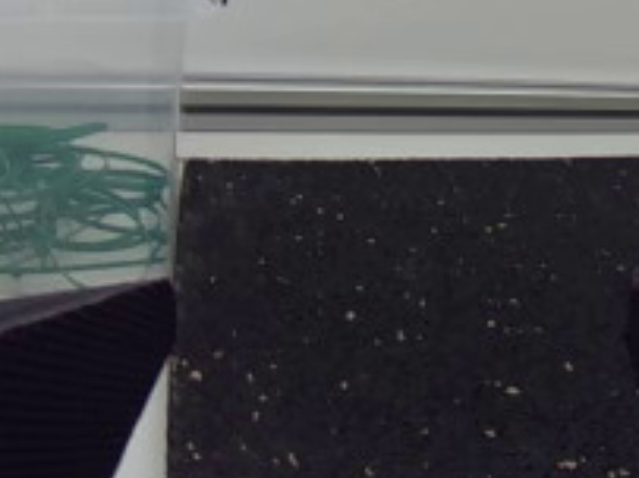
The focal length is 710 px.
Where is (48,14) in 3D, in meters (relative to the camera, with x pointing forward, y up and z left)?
(0.279, 0.091, 0.118)

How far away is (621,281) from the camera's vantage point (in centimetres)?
40.1

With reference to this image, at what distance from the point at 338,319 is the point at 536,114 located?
1.182 feet

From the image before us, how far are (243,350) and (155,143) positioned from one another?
0.106 metres

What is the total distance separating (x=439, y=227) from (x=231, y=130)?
0.224m

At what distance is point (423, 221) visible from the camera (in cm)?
45.3

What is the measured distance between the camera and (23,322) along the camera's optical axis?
2.90 inches

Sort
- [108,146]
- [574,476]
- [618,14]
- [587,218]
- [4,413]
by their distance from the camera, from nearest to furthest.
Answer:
[4,413]
[574,476]
[108,146]
[587,218]
[618,14]

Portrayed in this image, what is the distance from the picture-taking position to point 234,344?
0.344 meters

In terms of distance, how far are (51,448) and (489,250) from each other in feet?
1.224

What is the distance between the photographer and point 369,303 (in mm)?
378

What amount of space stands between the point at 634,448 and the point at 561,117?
1.359ft

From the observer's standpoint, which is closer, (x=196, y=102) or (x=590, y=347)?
(x=590, y=347)

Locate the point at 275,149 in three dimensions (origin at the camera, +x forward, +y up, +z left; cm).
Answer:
(56.6, 7.1, 3.5)

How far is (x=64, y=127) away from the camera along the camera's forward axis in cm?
31.8

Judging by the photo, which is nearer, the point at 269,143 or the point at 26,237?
the point at 26,237

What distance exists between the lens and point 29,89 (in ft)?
0.994

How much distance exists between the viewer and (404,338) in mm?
355

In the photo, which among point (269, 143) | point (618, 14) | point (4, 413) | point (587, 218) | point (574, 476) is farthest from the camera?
point (618, 14)

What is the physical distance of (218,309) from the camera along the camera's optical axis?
0.365 meters

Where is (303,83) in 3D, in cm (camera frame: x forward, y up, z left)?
(59.9, 13.2, 1.4)

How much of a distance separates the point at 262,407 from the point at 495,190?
0.265m

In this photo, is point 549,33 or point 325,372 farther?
point 549,33
